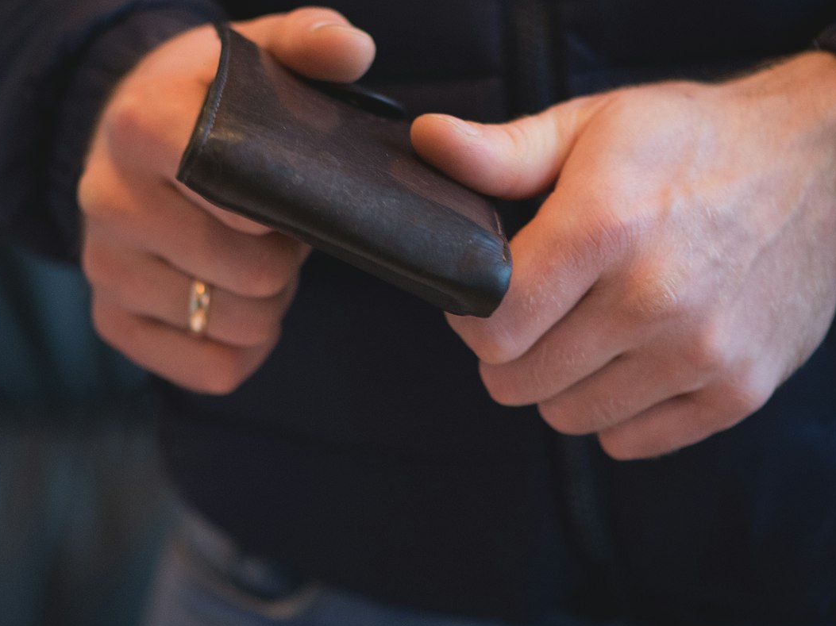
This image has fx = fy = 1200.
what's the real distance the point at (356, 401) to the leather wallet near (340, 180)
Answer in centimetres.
19.3 centimetres
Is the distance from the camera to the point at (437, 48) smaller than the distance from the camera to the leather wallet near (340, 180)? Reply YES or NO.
NO
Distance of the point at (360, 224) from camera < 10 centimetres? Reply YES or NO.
NO
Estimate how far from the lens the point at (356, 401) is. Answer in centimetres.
51.0 centimetres
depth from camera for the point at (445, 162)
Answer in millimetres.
389 millimetres
